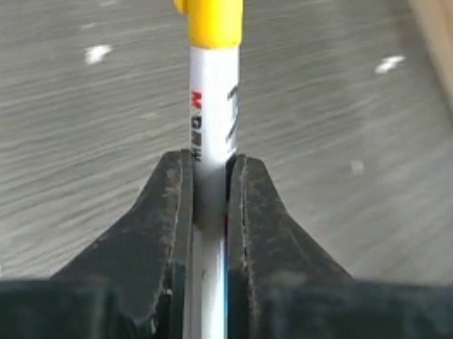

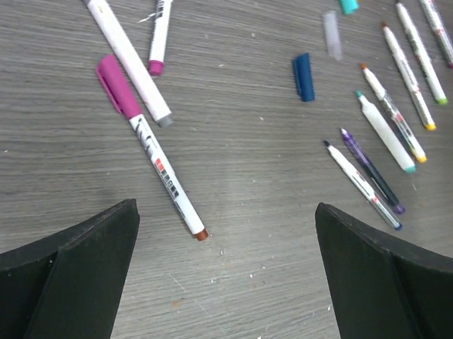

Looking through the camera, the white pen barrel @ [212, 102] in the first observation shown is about 0.13 m away.
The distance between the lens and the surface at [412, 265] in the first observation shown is 0.43 m.
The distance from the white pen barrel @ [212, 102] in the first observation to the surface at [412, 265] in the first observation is 0.33 m.
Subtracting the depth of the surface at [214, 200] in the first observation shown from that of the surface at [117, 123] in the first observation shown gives 0.17 m.
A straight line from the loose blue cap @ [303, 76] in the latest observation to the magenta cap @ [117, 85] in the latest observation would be 0.16 m long.
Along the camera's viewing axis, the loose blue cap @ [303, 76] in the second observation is 0.26 m out.
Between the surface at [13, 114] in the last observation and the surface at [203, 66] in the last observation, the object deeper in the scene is the surface at [203, 66] in the last observation.
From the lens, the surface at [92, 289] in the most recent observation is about 0.10 m away.
